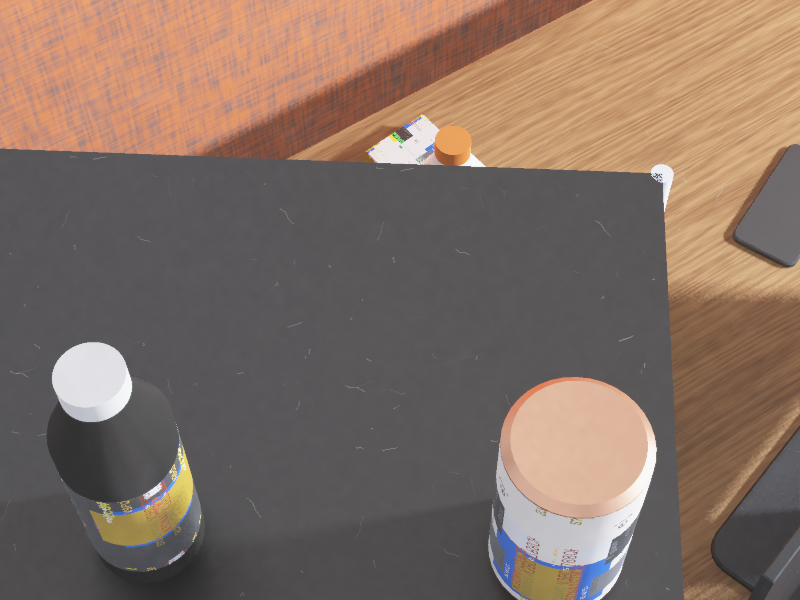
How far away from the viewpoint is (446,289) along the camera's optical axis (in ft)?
2.649

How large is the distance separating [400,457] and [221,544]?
10.0 centimetres

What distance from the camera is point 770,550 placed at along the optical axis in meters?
1.340

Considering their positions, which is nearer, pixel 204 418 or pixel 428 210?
pixel 204 418

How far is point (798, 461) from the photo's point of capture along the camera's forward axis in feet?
4.548

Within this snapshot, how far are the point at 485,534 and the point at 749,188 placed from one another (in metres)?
0.923

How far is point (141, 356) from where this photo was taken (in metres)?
0.787

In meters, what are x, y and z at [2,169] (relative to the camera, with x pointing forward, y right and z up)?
(0.852, -0.229, 0.075)

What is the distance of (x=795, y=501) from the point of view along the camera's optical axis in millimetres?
1365

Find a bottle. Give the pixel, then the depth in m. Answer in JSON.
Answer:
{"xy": [123, 465], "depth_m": 0.620}

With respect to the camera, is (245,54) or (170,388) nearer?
(170,388)

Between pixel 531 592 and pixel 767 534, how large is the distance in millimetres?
714

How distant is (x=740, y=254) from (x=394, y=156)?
0.372 meters

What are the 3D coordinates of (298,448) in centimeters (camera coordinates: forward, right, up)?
(75.8, -5.2, -7.6)

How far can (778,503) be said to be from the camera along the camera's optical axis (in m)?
1.364

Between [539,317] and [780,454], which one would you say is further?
[780,454]

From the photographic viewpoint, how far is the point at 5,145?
1595 millimetres

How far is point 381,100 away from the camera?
1.941m
